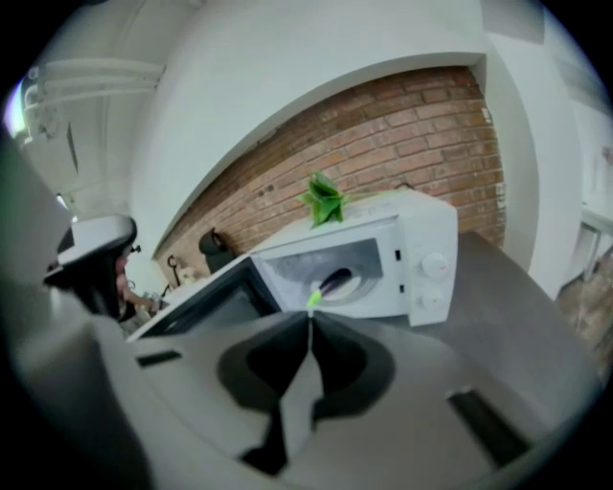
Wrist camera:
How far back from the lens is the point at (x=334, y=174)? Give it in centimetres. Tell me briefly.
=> Looks like 57.0 cm.
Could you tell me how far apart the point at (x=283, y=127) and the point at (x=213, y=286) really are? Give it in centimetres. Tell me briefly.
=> roughly 68.2 cm
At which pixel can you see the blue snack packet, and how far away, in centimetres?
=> No blue snack packet in view, so I can't say.
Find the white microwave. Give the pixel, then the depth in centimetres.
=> (x=421, y=244), 17.8 cm
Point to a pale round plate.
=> (x=345, y=289)
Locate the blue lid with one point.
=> I'd need a view that shows the blue lid, and this one doesn't.
